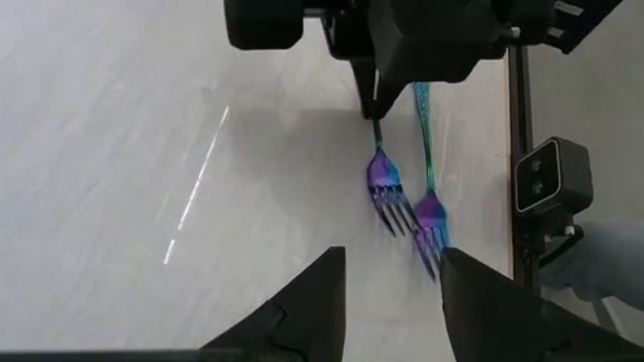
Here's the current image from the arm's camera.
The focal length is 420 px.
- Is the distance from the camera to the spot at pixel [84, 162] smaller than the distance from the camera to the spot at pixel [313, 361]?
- Nope
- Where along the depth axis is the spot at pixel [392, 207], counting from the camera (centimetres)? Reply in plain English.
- About 28.2 cm from the camera.
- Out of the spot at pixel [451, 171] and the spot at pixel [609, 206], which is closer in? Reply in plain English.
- The spot at pixel [451, 171] is closer.
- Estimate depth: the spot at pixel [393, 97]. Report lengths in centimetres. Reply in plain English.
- 27.9 cm or so.
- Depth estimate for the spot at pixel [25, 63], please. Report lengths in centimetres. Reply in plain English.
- About 28.3 cm.
